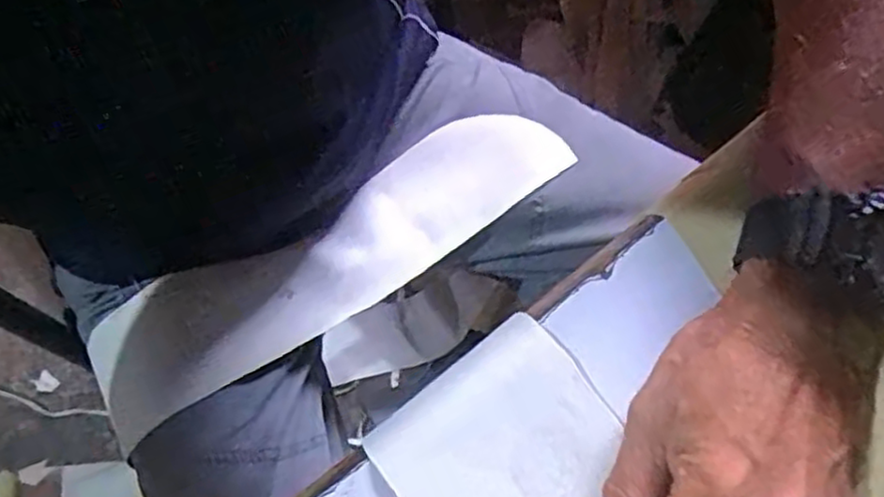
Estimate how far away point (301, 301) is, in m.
0.532
